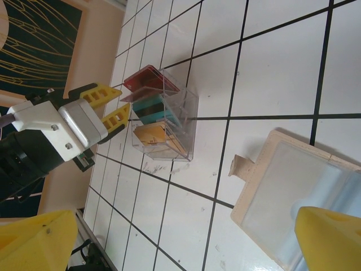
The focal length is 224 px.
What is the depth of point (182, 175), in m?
0.32
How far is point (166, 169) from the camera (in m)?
0.36
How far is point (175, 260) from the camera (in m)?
0.30
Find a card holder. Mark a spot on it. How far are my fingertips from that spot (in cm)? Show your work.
Where the fingertips would meet: pixel (185, 220), depth ≈ 9.3 cm
Card holder: pixel (293, 197), depth ≈ 18.8 cm
Ahead = object depth − fingertip depth = 18.8 − 9.3 = 9.5 cm
Right of the fingertips ≈ 9.4 cm
Down from the fingertips ≈ 1.6 cm
Distance = √(ahead² + right² + down²) = √(9.5² + 9.4² + 1.6²) = 13.5 cm
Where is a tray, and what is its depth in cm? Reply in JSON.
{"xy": [183, 121], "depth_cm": 32.2}
